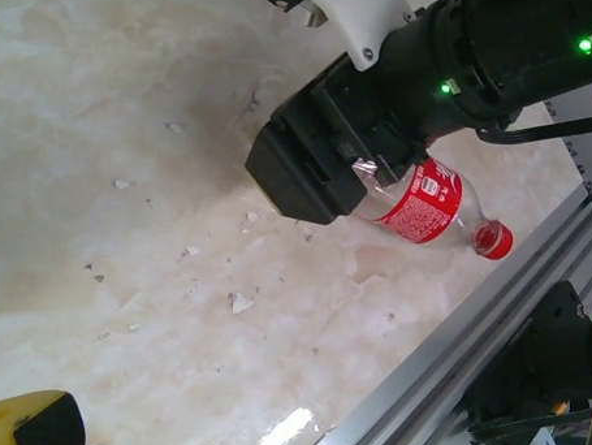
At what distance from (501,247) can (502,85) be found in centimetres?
23.8

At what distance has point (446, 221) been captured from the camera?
354 mm

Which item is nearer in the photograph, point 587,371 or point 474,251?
point 587,371

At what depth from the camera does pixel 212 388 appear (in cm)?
29.1

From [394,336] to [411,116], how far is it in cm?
18.6

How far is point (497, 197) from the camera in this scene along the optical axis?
18.98 inches

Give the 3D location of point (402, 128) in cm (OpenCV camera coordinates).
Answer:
(5.3, -4.6, 25.0)

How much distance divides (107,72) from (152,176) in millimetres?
68

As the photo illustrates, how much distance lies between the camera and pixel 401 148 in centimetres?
25.3

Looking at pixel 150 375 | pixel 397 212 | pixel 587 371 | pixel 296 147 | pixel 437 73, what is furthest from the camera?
pixel 587 371

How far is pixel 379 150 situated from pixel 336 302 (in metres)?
0.138

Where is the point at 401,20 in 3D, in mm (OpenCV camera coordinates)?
(52, -99, 250)

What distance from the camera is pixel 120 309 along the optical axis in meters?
0.278

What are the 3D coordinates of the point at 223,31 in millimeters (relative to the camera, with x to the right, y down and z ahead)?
(-50, -133, 364)

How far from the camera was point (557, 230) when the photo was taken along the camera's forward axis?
1.723ft

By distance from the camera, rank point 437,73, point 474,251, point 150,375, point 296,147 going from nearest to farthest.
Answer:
point 437,73 < point 296,147 < point 150,375 < point 474,251

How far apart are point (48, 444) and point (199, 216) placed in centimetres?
23.4

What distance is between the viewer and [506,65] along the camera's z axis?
19.7 centimetres

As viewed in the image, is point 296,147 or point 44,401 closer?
point 44,401

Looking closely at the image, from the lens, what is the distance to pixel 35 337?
0.254m

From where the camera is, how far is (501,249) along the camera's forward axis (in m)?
0.414

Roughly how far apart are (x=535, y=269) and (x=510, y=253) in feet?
0.129

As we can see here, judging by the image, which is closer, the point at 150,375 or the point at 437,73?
the point at 437,73
